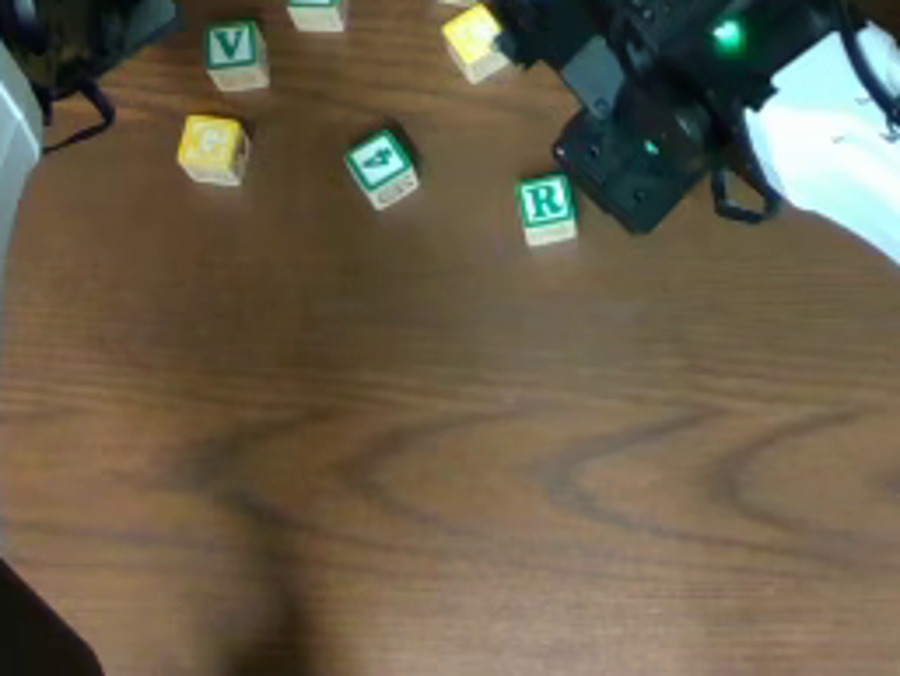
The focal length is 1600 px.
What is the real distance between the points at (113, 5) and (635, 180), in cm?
25.6
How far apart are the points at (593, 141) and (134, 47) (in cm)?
21.8
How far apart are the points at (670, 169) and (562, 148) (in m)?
0.056
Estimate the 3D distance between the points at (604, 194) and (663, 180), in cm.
3.0
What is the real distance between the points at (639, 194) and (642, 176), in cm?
0.9
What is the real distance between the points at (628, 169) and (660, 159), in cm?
3.8
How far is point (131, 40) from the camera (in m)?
0.715
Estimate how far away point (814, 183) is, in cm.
60.1
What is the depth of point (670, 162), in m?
0.754
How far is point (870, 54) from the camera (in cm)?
59.9
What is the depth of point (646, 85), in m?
0.738
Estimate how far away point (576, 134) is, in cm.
78.6
